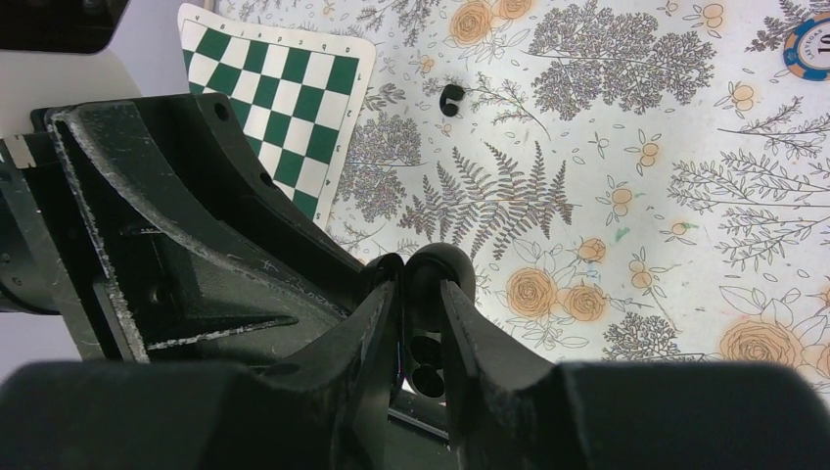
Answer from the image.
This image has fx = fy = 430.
end effector tip to the checkerboard @ column 289, row 73 distance:
41.5 cm
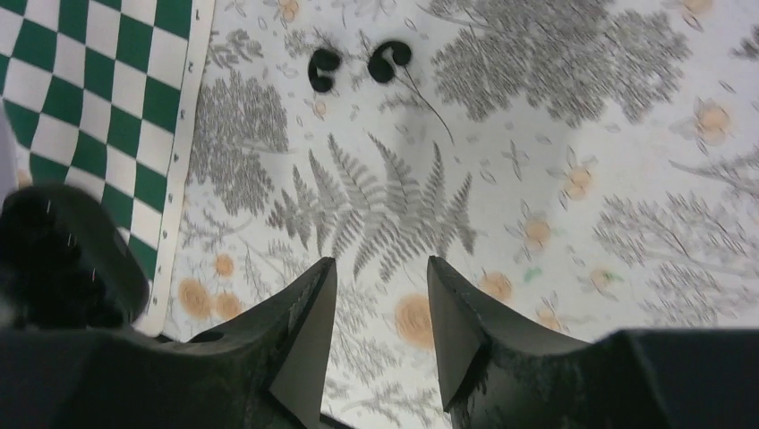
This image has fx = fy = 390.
end effector tip to the tiny black rounded earbud @ column 380, row 67 distance:
13.2 cm
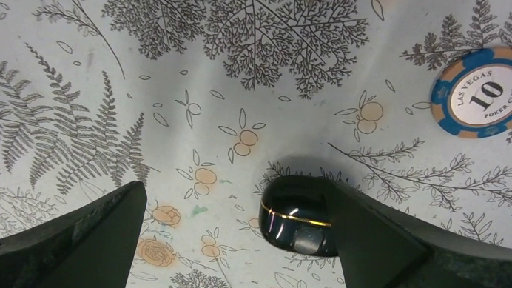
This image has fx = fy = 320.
end effector tip to the poker chip @ column 487, row 89 distance:
11.5 cm
